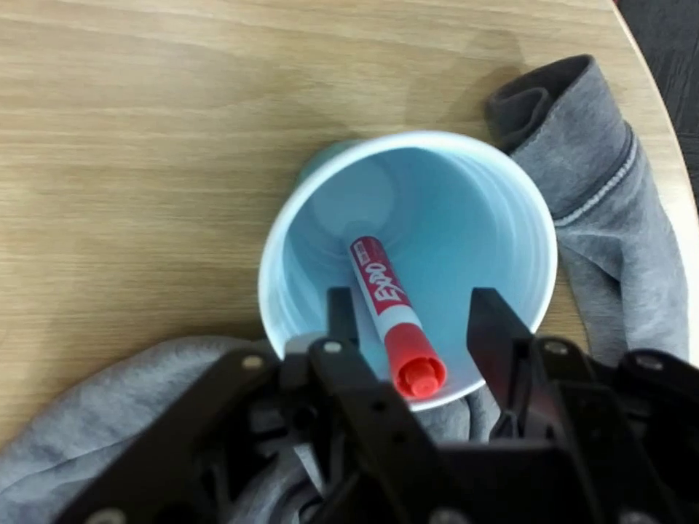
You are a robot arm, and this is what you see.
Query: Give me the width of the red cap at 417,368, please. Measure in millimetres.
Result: 17 mm.
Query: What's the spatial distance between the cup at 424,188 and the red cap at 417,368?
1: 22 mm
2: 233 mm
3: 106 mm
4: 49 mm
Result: 3
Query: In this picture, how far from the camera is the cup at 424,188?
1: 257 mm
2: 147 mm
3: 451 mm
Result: 1
